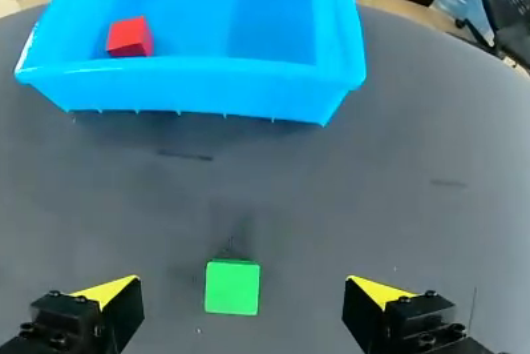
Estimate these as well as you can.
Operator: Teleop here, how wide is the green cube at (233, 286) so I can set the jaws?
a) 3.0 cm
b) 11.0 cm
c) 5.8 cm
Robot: a) 3.0 cm
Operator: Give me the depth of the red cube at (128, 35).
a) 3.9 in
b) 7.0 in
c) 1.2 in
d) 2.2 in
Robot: b) 7.0 in
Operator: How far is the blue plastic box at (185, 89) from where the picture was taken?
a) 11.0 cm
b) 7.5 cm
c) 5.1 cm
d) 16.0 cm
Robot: d) 16.0 cm
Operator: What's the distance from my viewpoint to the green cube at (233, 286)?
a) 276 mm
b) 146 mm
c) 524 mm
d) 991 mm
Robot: b) 146 mm
